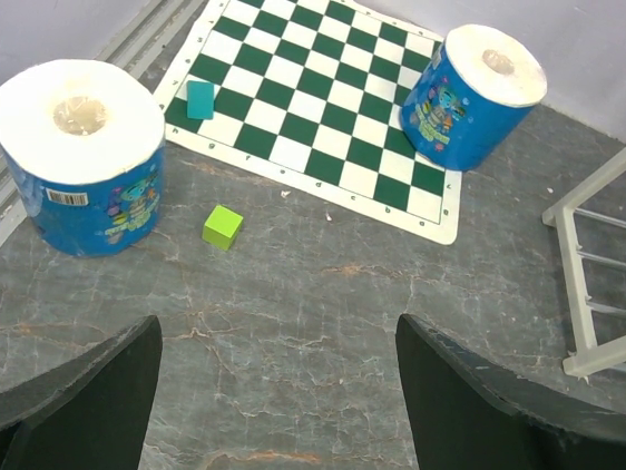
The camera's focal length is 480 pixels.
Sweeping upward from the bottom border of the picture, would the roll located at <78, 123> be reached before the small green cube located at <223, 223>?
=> No
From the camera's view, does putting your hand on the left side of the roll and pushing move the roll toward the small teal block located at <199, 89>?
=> Yes
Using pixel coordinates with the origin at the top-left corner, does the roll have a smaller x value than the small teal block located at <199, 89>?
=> Yes
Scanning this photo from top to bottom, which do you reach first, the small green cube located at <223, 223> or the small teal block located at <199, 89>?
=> The small teal block
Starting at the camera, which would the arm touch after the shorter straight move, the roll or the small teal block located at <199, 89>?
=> The roll
